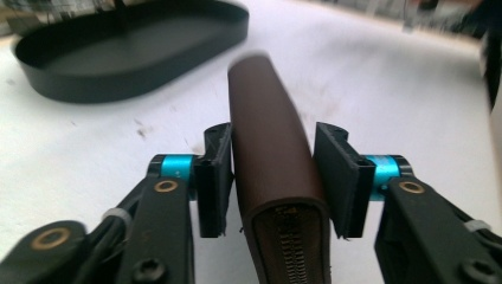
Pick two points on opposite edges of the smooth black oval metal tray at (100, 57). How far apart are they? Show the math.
Physical size ≈ 24.8 cm
Edges: (26, 74), (246, 26)
Size in pixels = √((246 − 26)² + (74 − 26)²) = 225 px
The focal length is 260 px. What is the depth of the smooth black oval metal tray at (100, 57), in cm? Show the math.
Depth = focal length × physical size / size in pixels = 260 × 24.8 / 225 = 28.7 cm
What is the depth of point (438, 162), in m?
0.22
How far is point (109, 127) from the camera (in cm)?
21.4
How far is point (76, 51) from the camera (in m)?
0.30
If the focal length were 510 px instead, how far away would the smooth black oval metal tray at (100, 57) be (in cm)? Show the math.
Depth = focal length × physical size / size in pixels = 510 × 24.8 / 225 = 56.2 cm
